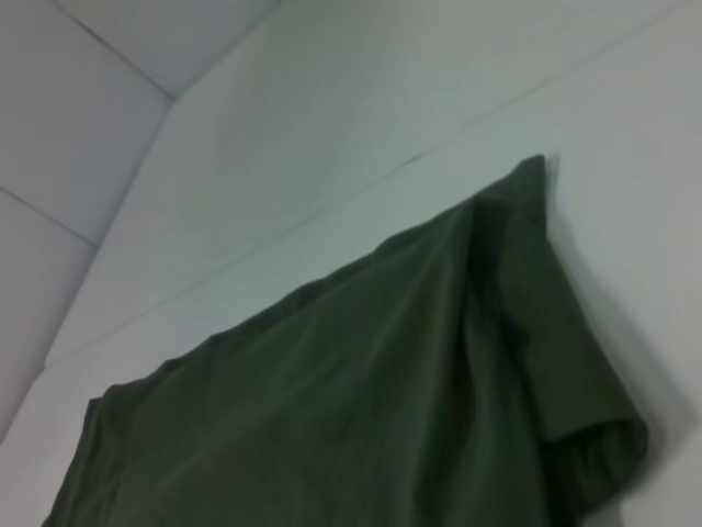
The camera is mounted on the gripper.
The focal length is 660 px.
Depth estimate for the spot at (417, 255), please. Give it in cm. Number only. 42.9
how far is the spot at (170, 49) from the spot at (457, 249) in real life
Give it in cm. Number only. 100.0
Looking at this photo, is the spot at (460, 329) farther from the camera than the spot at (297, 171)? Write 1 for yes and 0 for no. 0
